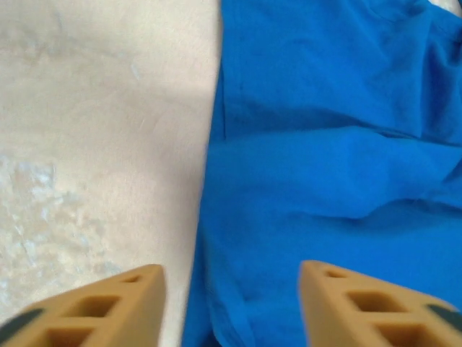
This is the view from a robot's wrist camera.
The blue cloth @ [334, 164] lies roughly 16.6 cm from the fingertips.
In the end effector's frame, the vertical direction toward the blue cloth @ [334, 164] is down.
